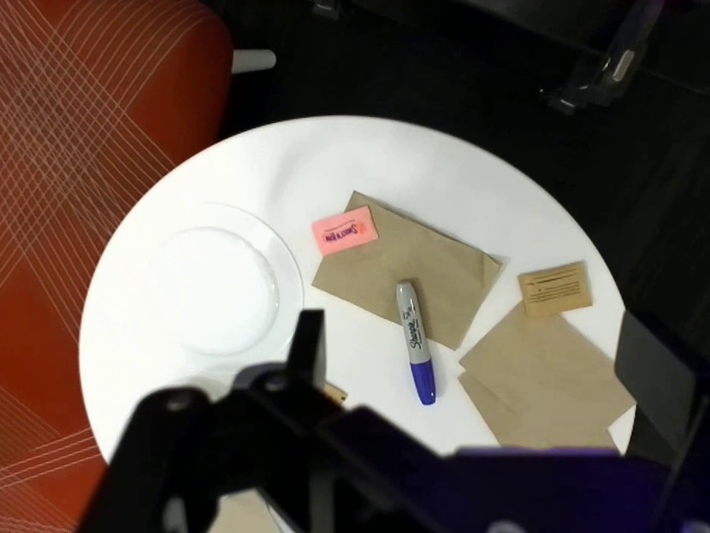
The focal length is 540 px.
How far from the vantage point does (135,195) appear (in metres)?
0.827

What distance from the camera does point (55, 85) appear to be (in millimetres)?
779

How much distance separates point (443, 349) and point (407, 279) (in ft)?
0.286

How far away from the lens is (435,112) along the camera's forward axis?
4.174 ft

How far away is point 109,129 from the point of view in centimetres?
79.0

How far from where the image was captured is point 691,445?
88mm

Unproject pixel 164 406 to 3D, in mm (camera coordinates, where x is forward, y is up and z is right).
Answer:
(106, -27, -37)

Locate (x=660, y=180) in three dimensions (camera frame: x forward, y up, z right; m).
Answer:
(1.237, 0.199, 0.707)

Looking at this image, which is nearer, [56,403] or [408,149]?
[408,149]

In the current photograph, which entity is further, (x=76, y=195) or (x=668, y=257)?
(x=668, y=257)

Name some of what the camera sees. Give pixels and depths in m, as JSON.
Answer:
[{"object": "marker", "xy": [414, 341], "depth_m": 0.554}]

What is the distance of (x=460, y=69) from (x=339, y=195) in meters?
0.841

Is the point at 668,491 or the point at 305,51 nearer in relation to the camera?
the point at 668,491

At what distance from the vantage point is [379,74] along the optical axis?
1266 millimetres

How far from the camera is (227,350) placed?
0.586 metres

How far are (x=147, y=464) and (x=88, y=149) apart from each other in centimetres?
81.5

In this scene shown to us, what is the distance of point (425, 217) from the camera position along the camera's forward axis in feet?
1.727

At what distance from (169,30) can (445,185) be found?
1.703 ft
